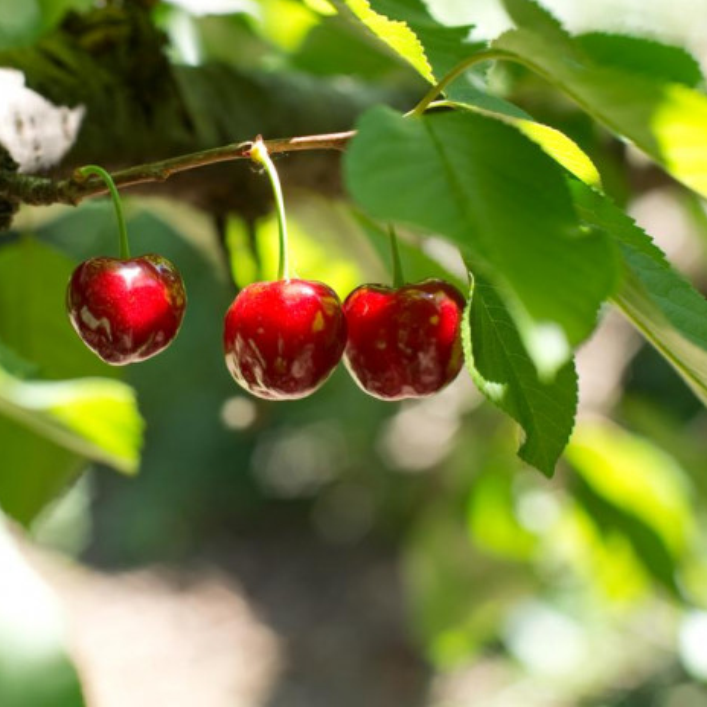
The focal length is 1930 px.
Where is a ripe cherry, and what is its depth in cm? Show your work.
Location: (125, 297)
Endpoints: (101, 168), (136, 360)
Size in pixels = sqrt((136 - 101)^2 + (360 - 168)^2) = 195 px
Physical size ≈ 3.9 cm
Distance = focal length * physical size / size in pixels = 1930 * 3.9 / 195 = 38.6 cm
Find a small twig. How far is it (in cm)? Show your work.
Location: (185, 163)
Endpoints: (29, 200), (355, 133)
Size in pixels = sqrt((355 - 29)^2 + (200 - 133)^2) = 333 px
Physical size ≈ 6.5 cm
Distance = focal length * physical size / size in pixels = 1930 * 6.5 / 333 = 37.7 cm
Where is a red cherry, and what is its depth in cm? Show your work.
Location: (284, 337)
Endpoints: (233, 378), (335, 294)
Size in pixels = sqrt((335 - 233)^2 + (378 - 294)^2) = 132 px
Physical size ≈ 2.6 cm
Distance = focal length * physical size / size in pixels = 1930 * 2.6 / 132 = 38.0 cm
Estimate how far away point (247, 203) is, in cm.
49.9
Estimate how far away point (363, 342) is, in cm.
38.9
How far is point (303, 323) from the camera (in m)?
0.379
